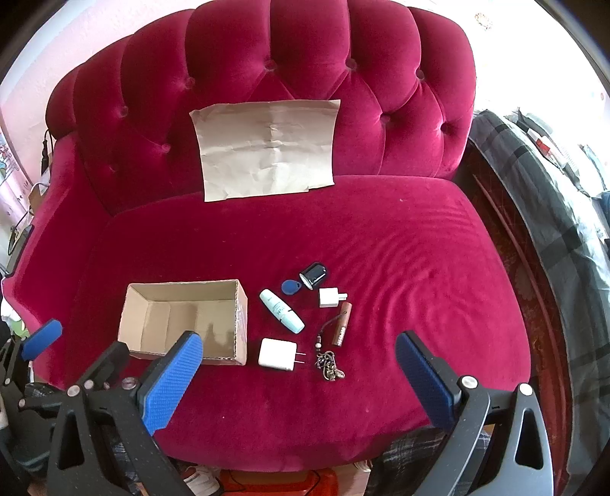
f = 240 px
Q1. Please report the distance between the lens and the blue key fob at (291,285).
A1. 40.0 centimeters.

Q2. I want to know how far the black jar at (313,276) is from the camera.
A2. 37.3 centimeters.

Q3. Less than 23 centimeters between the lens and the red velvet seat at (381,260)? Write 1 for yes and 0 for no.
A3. 0

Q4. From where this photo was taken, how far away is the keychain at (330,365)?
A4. 32.9 centimeters.

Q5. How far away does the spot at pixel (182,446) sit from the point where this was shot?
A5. 25.9 centimeters.

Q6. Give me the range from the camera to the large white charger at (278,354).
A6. 32.5 centimeters.

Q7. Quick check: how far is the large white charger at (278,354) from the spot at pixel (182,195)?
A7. 47.5 centimeters.

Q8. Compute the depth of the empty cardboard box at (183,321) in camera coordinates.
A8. 36.7 centimeters.

